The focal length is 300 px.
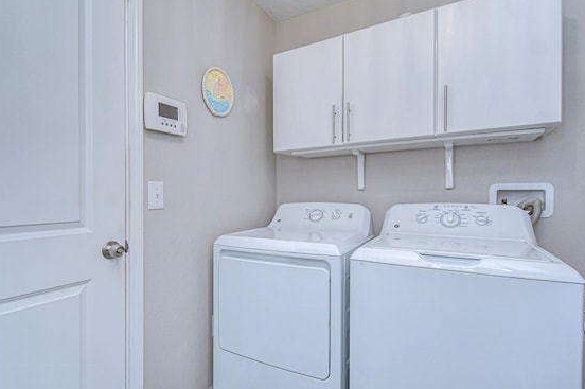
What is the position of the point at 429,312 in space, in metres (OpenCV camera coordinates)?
(0.51, 0.44, 1.14)

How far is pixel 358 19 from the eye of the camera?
2042 mm

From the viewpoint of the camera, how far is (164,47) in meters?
1.42

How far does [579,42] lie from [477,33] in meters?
0.55

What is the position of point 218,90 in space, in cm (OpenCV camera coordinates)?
(-44, -62, 175)

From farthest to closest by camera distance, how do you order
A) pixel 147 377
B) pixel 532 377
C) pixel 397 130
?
pixel 397 130
pixel 147 377
pixel 532 377

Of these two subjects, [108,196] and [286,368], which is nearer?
[108,196]

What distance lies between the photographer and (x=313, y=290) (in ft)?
4.37

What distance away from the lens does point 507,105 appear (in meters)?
1.39

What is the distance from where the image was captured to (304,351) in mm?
1353

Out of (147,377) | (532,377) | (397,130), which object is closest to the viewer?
(532,377)

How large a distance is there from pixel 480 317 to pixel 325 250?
23.4 inches

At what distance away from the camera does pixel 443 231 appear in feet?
5.22

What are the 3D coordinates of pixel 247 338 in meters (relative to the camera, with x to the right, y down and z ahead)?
(-0.23, 0.72, 1.49)

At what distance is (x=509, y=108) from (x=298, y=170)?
4.33 ft

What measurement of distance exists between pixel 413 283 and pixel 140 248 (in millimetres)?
1146

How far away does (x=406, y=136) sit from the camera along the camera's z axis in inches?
62.9

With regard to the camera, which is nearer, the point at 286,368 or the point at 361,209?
the point at 286,368

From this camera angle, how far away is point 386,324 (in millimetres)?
1215

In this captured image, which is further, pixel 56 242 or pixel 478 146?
pixel 478 146

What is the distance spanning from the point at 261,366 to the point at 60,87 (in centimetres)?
145

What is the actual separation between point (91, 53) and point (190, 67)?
1.72ft

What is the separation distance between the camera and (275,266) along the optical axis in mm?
1422
